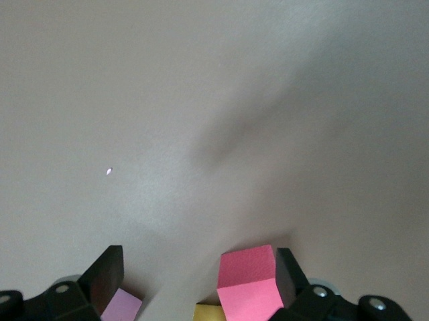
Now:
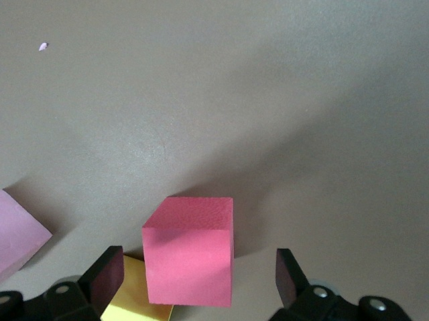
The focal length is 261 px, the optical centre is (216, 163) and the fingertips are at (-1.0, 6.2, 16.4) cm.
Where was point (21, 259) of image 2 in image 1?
out of view
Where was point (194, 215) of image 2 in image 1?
[248, 269]
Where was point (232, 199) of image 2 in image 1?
[270, 246]
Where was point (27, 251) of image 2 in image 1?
[131, 319]
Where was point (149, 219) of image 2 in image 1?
[219, 280]
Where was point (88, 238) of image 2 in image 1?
[168, 298]
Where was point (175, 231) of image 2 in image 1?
[240, 286]
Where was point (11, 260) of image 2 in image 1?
out of view
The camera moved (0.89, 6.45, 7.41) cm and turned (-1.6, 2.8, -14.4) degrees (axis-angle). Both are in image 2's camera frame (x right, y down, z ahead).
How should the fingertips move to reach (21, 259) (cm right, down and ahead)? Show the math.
Same point in image 1: out of view, so can't triangulate
Depth: about 21.2 cm
Right of the camera: about -16.1 cm
Down from the camera: about 7.9 cm
Offset = (right, down, depth) - fingertips = (-16.1, 7.9, 21.2) - (-1.0, 6.2, 16.4) = (-15.1, 1.7, 4.8) cm
Would the fingertips close on that exact spot? no
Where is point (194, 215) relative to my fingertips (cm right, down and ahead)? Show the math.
Same point in image 1: (248, 269)
Lens distortion: small
Without the rotation = (248, 269) rotated by (1.6, -2.8, 14.4) degrees = (209, 263)
Shift in y = 263 - 215 = 48 px
Pixels from centre = 263 - 163 = 100 px
Depth = (focal length * move down - pixels from centre * move ahead) / shift = (261 * 6.45 - 100 * 7.41) / 48 = (1683.45 - 741) / 48 = 942.45 / 48 = 19.6 cm
Right of the camera = (x - centre x) * depth / focal length = (194 - 216) * 19.6 / 261 = -1.7 cm
Down from the camera = (y - centre y) * depth / focal length = (215 - 163) * 19.6 / 261 = 3.9 cm
Offset = (right, down, depth) - fingertips = (-1.7, 3.9, 19.6) - (-1.0, 6.2, 16.4) = (-0.7, -2.3, 3.2) cm
Would the fingertips close on that exact spot? no
